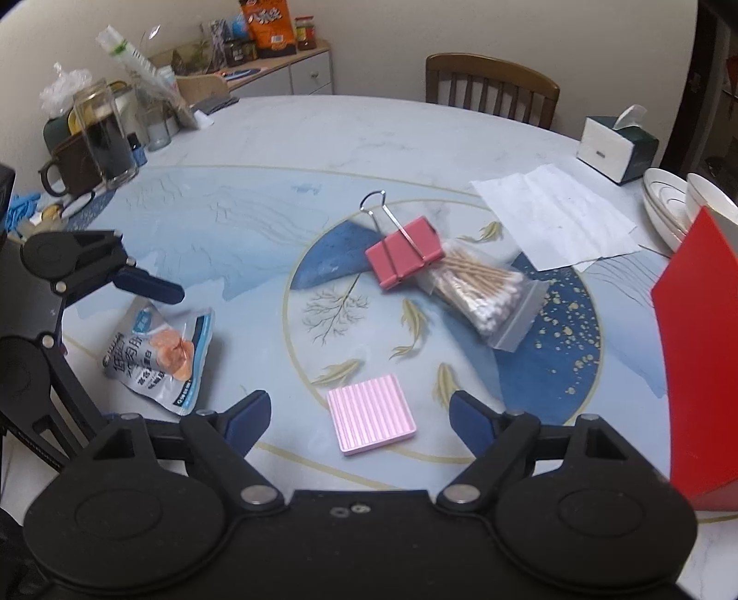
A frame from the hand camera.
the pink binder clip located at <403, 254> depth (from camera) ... 0.239 metres
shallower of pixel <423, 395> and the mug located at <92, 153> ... pixel <423, 395>
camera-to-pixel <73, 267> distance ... 0.156 metres
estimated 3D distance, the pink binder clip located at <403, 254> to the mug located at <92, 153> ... 0.500 metres
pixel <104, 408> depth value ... 0.195 metres
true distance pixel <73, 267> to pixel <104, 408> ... 0.107 metres
